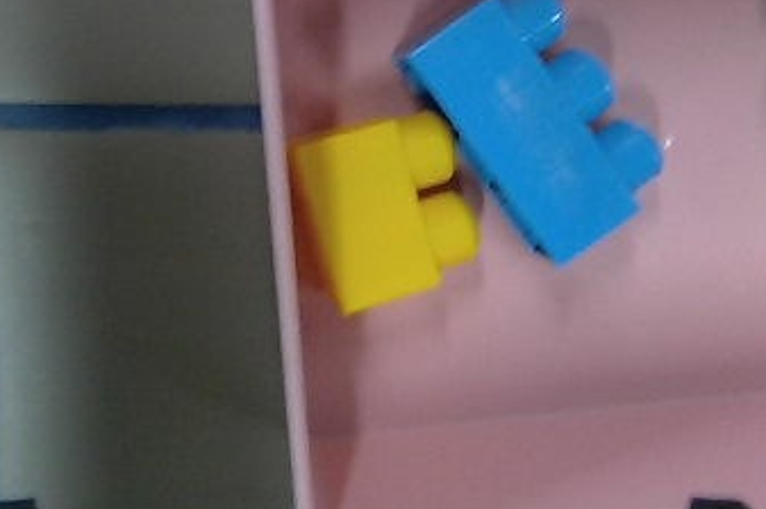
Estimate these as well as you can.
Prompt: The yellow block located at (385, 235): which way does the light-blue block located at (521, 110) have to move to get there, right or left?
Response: Left

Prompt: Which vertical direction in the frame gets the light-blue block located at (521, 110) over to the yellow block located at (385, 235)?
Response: Down

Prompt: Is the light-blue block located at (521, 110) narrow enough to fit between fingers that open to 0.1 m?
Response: Yes

